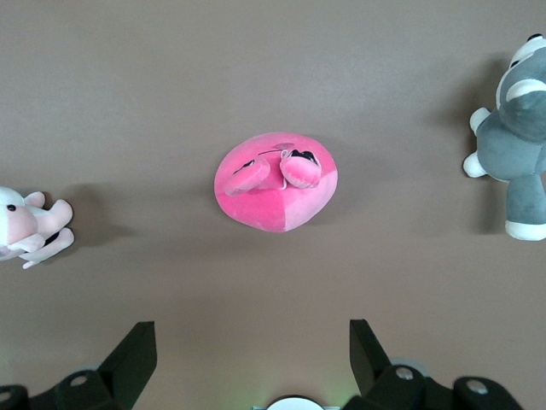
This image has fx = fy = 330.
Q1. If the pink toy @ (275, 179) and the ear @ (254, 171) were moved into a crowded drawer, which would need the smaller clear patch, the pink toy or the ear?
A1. the ear

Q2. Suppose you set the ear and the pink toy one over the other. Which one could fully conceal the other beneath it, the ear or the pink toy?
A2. the pink toy

